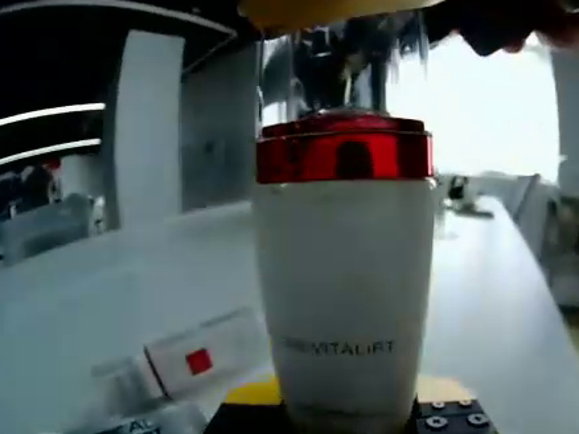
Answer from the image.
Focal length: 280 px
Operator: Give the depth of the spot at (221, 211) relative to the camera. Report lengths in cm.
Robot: 103.6 cm
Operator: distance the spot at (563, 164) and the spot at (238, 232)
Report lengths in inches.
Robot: 80.8 in
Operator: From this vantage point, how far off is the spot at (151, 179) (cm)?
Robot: 242.1 cm
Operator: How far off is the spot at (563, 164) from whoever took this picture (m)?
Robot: 1.197 m
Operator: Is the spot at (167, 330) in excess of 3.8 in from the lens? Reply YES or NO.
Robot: YES
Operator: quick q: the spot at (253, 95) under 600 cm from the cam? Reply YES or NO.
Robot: YES
